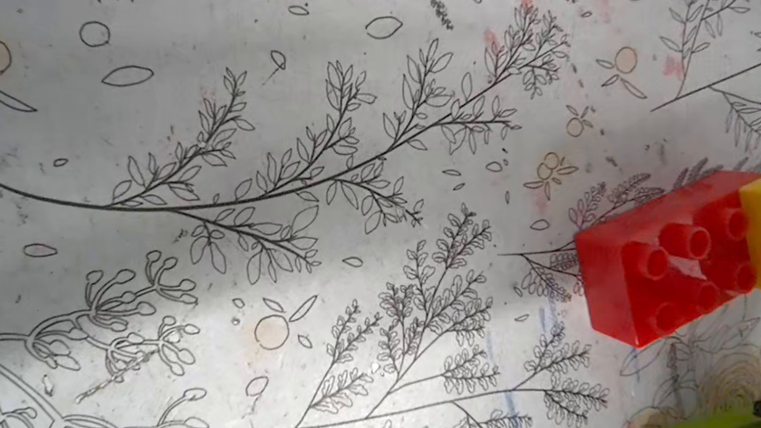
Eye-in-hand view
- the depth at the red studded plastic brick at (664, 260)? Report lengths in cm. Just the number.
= 17
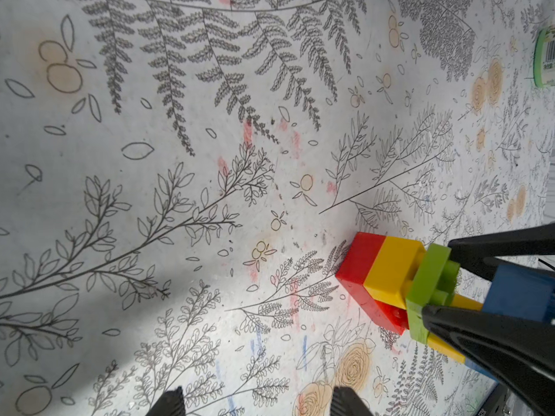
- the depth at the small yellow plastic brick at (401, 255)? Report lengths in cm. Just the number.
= 16
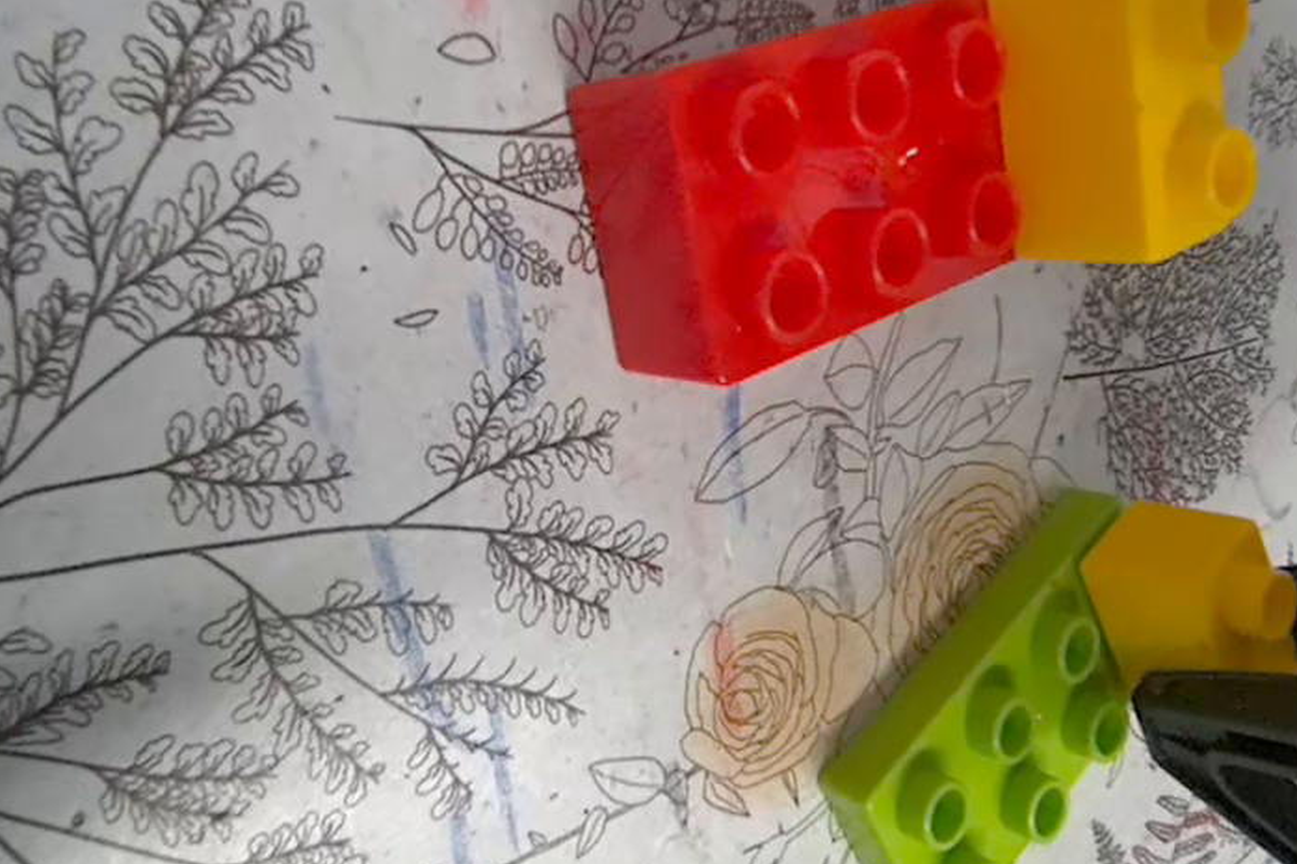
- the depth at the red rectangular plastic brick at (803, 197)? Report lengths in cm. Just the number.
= 14
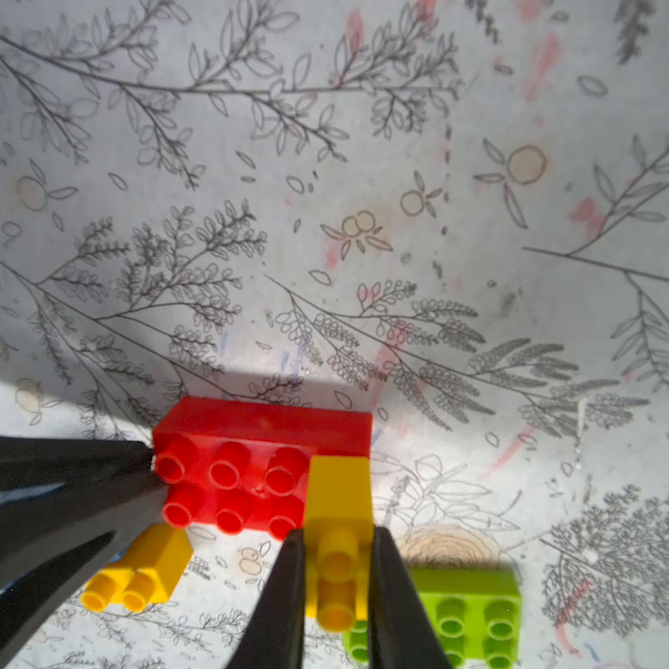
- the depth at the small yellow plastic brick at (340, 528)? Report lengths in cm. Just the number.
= 8
